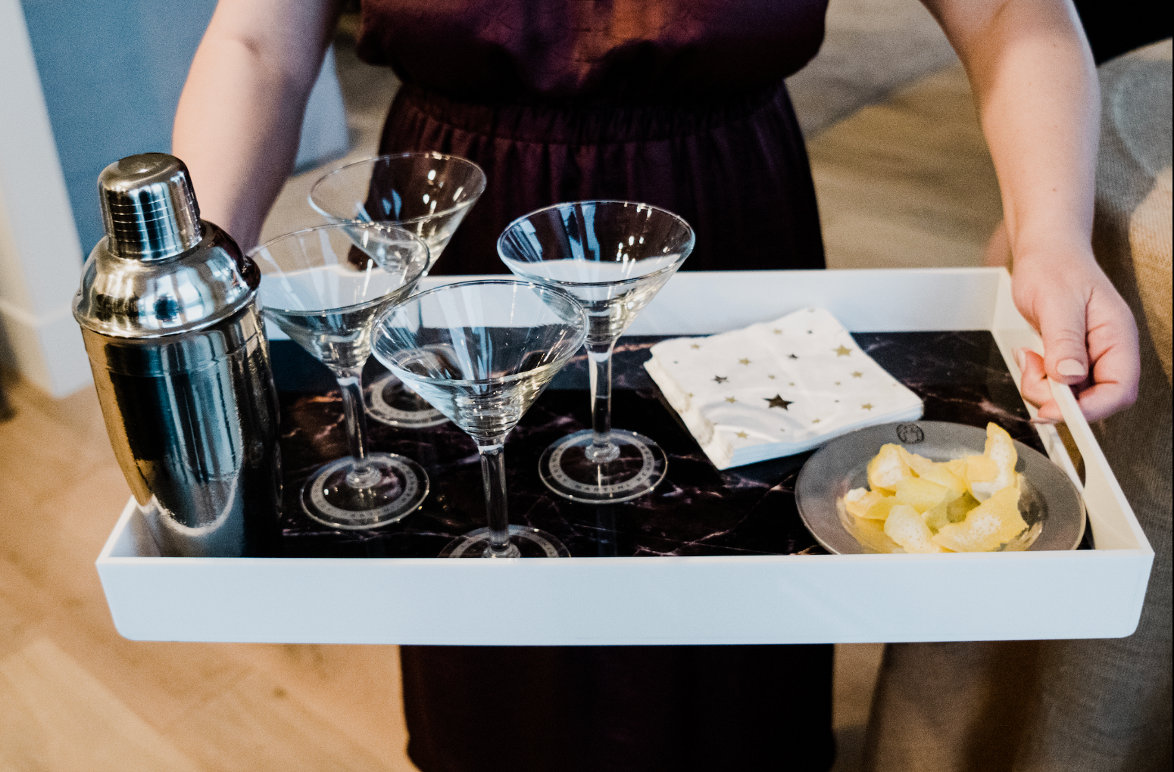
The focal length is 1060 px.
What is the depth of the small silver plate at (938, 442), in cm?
69.4
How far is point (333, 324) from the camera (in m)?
0.733
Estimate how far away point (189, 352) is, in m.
0.571
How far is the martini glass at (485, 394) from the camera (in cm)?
67.0
